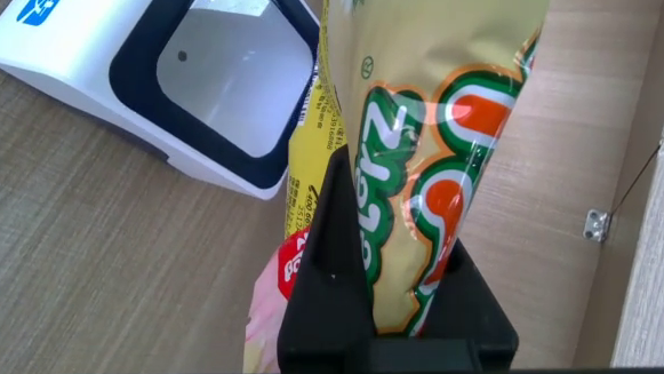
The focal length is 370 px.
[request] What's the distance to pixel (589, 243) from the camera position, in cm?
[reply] Roughly 35.2 centimeters from the viewpoint.
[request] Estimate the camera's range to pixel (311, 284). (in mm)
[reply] About 77 millimeters.
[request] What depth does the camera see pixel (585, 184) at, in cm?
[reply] 36.5 centimeters.
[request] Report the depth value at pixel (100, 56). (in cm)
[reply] Pixel (100, 56) sits about 11.4 centimeters away.
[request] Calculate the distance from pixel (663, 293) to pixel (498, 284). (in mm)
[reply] Straight line: 141 millimeters.
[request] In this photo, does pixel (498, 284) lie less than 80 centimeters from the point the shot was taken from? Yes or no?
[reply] Yes
